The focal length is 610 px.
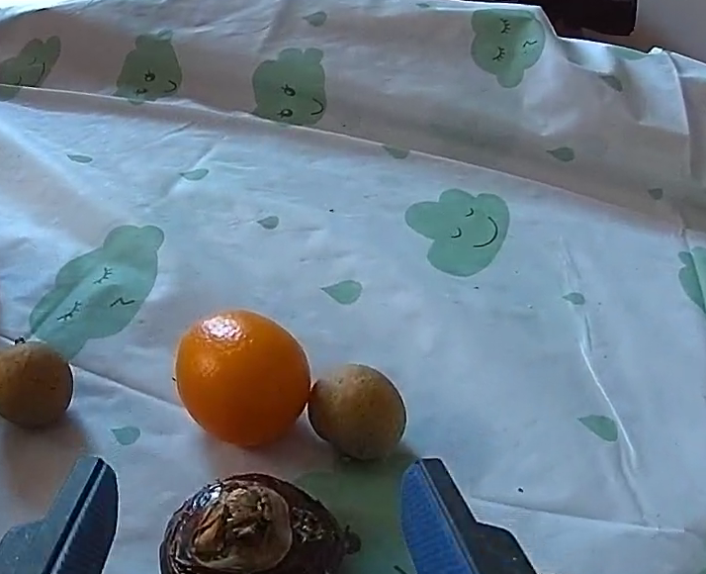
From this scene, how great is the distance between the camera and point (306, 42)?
32.4cm

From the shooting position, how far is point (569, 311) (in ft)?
0.72

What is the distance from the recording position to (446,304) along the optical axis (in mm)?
217

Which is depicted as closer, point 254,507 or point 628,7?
point 254,507

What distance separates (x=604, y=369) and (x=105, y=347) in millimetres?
169

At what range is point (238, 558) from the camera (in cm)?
11.8

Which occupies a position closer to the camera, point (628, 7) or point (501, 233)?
point (501, 233)

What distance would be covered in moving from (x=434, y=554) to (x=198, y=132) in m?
0.26

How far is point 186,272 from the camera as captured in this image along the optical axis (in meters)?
0.22

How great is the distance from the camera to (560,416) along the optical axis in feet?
0.59

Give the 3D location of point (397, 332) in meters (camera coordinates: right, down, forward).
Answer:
(0.015, 0.015, 0.204)

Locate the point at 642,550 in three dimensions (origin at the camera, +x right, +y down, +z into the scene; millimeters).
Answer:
(82, 70, 142)

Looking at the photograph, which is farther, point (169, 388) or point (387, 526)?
point (169, 388)

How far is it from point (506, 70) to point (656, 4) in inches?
84.98

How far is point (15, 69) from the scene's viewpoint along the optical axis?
1.147 feet

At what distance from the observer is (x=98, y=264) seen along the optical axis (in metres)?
0.22

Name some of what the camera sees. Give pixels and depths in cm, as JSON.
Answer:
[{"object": "orange mandarin", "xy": [243, 375], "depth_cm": 15.3}]

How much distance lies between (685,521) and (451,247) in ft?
0.46
